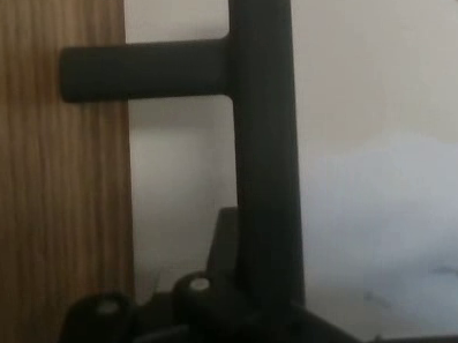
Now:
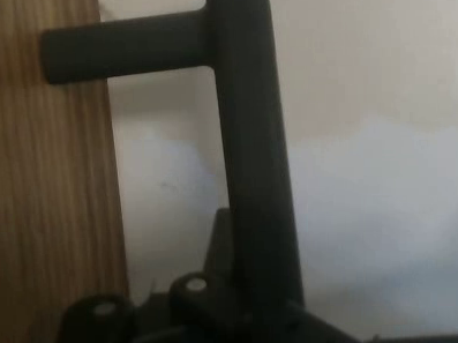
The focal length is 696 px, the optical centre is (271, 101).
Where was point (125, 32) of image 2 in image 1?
moved
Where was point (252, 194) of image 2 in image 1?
moved
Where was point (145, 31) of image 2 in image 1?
moved
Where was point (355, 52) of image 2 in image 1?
out of view
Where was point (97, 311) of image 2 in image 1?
on the gripper
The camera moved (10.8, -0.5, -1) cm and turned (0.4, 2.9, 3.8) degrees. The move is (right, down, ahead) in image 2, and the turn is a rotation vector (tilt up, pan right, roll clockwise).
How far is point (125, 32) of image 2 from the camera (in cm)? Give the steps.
Match in image 1: it moved, so can't triangulate
Estimated depth ~ 16.5 cm
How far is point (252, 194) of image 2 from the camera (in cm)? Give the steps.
Match in image 1: it moved, so can't triangulate
Estimated depth ~ 15.7 cm
